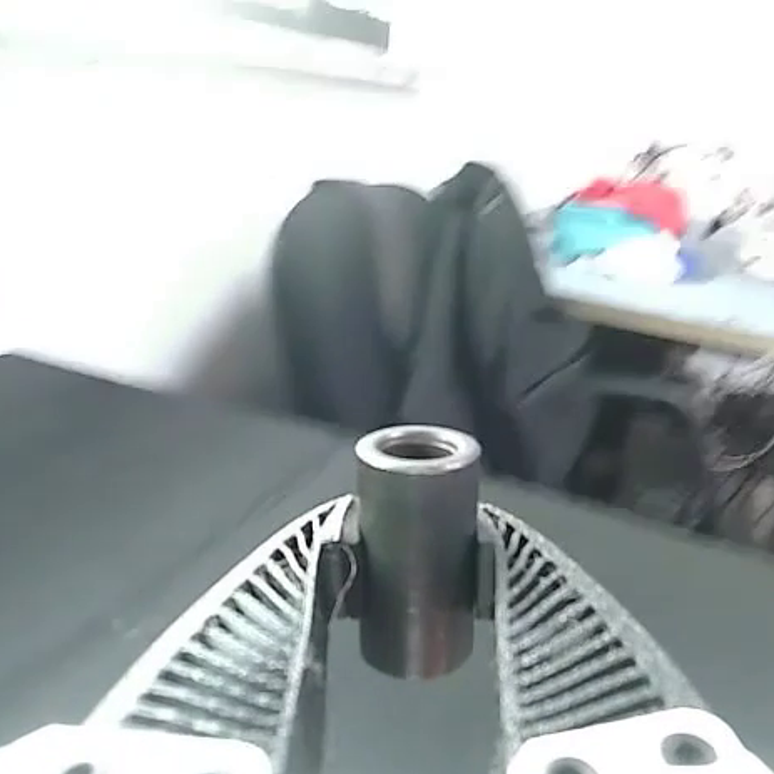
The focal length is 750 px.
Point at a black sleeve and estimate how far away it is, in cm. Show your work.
Pixel: (415, 570)
Endpoints: (413, 678), (418, 425)
Size in pixels = √((418 − 413)² + (678 − 425)²) = 253 px
Physical size ≈ 4.2 cm
Depth = focal length × physical size / size in pixels = 750 × 4.2 / 253 = 12.5 cm
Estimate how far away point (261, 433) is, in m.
0.533
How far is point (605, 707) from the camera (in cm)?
8.7
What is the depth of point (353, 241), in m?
0.727
